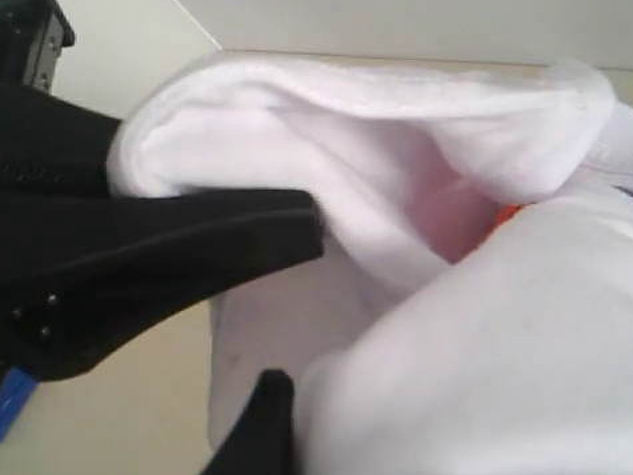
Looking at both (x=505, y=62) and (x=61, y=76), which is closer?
(x=505, y=62)

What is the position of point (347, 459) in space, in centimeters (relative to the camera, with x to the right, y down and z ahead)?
(0.4, 2.9, 8.5)

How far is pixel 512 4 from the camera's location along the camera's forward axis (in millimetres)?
606

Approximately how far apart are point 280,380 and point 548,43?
1.957 feet

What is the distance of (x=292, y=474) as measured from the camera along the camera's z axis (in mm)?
86

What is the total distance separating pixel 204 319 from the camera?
76.1 cm

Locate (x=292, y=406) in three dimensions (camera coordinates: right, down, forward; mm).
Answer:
(-4, 26, 101)

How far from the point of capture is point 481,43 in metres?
0.682

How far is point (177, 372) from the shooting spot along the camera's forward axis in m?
0.738

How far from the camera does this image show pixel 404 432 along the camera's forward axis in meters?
0.087

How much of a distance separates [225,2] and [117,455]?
610mm

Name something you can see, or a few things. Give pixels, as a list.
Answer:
- white T-shirt (523,350)
- orange neck tag (505,215)

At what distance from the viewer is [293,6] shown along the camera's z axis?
2.721 feet

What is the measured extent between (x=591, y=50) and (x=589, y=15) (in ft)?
0.139

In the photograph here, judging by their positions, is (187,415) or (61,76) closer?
(187,415)

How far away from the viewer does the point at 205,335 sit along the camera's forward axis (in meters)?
0.744

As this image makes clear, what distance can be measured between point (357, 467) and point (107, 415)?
2.479 ft
